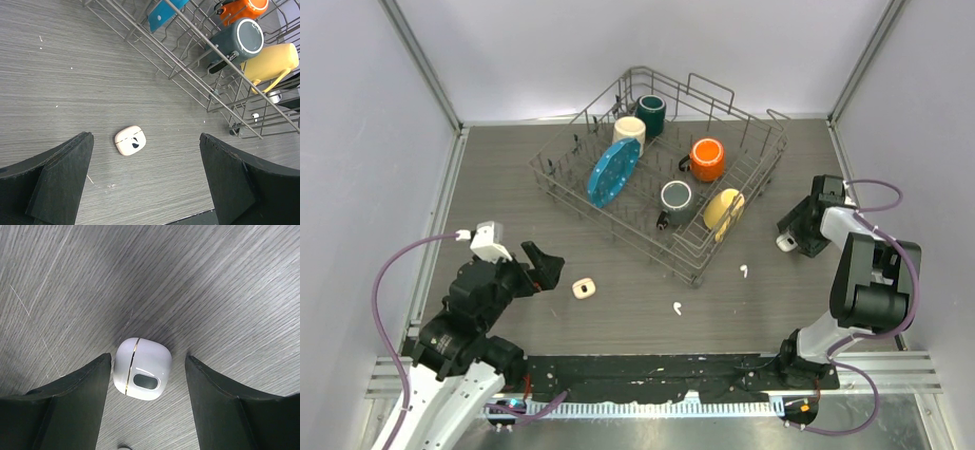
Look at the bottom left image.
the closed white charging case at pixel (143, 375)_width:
1.7 inches
